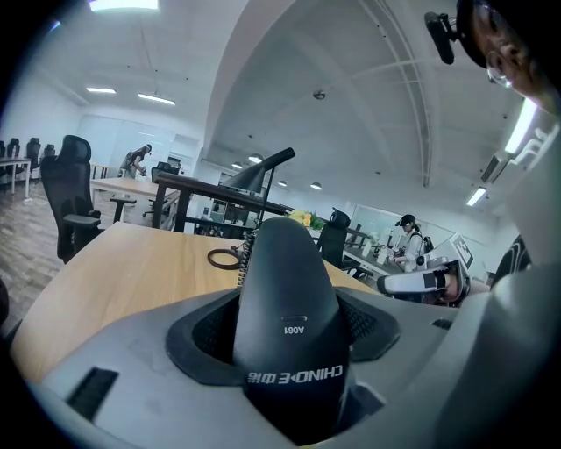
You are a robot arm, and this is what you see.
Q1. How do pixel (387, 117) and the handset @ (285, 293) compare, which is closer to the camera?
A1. The handset @ (285, 293)

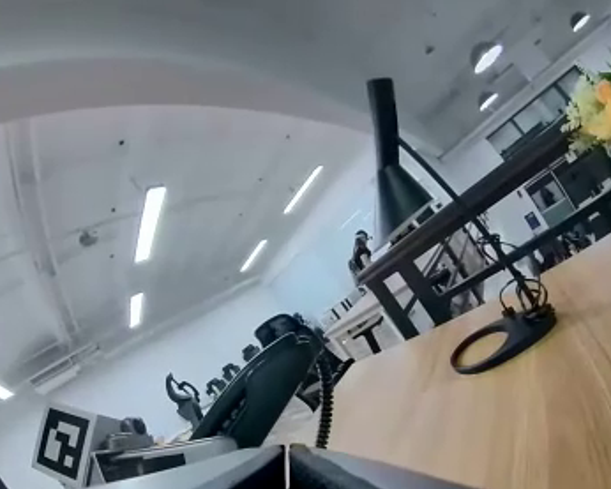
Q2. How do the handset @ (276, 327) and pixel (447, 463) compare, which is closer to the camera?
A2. Pixel (447, 463)

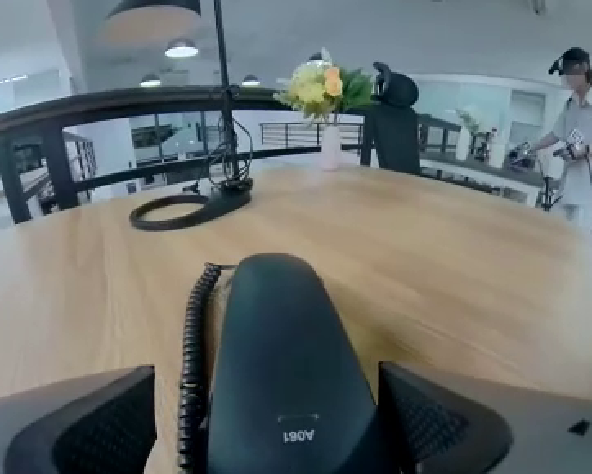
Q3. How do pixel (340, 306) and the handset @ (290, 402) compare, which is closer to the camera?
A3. The handset @ (290, 402)

